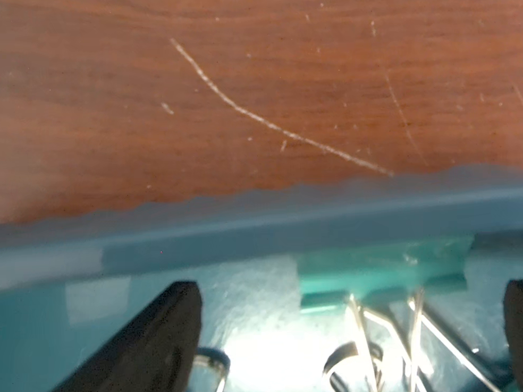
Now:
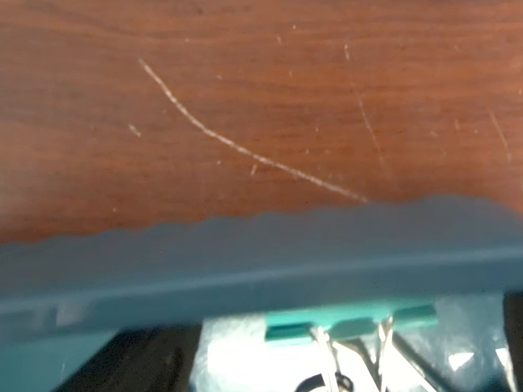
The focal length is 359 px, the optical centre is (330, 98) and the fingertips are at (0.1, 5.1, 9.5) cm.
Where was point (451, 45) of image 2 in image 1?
[475, 20]
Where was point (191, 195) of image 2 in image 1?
[223, 171]
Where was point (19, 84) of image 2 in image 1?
[55, 65]
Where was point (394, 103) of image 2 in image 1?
[419, 78]
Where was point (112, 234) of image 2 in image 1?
[148, 209]
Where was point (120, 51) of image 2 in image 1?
[153, 32]
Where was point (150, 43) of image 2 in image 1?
[182, 23]
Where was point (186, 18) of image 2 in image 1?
out of view
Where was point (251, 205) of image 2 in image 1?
[281, 180]
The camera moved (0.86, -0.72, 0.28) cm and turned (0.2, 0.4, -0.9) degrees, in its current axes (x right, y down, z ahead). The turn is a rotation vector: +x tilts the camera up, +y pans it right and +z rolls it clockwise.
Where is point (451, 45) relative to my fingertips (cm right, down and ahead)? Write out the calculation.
In image 1: (475, 20)
Lens distortion: small
Corrected for the turn = (475, 20) rotated by (-0.2, -0.4, 0.9) degrees = (473, 24)
Parallax in x = 473 − 451 = 22 px
Pixels from centre = 473 − 330 = 143 px
Depth = (focal length × move right − pixels from centre × move ahead) ÷ parallax = (359 × 0.86 − 143 × 0.28) ÷ 22 = (308.74 − 40.04) ÷ 22 = 268.7 ÷ 22 = 12.2 cm
Right of the camera = (x − centre x) × depth ÷ focal length = (451 − 330) × 12.2 ÷ 359 = 4.1 cm
Down from the camera = (y − centre y) × depth ÷ focal length = (45 − 98) × 12.2 ÷ 359 = -1.8 cm
From the fingertips = (right, down, depth) − fingertips = (4.1, -1.8, 12.2) − (0.1, 5.1, 9.5) = (4.0, -6.9, 2.7) cm
If I closed now, would that point be between the fingertips? no
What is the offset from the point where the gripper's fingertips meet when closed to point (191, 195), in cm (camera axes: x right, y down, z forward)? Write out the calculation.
In image 1: (223, 171)
Lens distortion: small
Corrected for the turn = (223, 171) rotated by (-0.2, -0.4, 0.9) degrees = (219, 171)
Parallax in x = 219 − 191 = 28 px
Pixels from centre = 219 − 330 = -111 px
Depth = (focal length × move right − pixels from centre × move ahead) ÷ parallax = (359 × 0.86 − (-111) × 0.28) ÷ 28 = (308.74 − (-31.08)) ÷ 28 = 339.82 ÷ 28 = 12.1 cm
Right of the camera ≈ -4.7 cm
Down from the camera ≈ 3.1 cm
From the fingertips = (right, down, depth) − fingertips = (-4.7, 3.1, 12.1) − (0.1, 5.1, 9.5) = (-4.8, -2.0, 2.6) cm
If I closed now, would that point be between the fingertips? no
